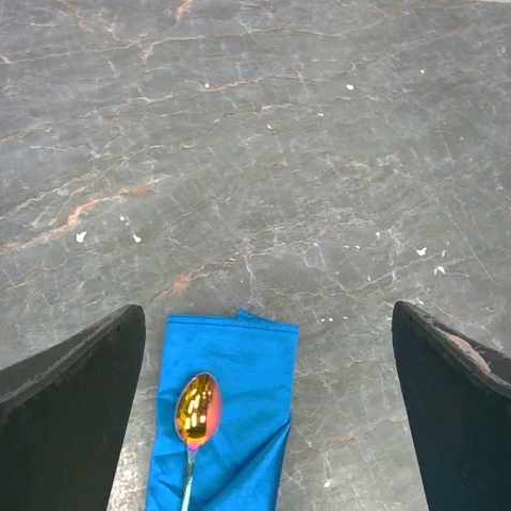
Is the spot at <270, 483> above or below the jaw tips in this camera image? Below
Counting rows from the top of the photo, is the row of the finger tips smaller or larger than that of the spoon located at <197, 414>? Smaller
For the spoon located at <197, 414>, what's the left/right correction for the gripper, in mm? Left 53mm
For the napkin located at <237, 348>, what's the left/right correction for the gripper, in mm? Left 25mm
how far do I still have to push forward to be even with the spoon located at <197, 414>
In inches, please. 1.8in
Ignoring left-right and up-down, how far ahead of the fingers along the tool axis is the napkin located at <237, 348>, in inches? 3.8in
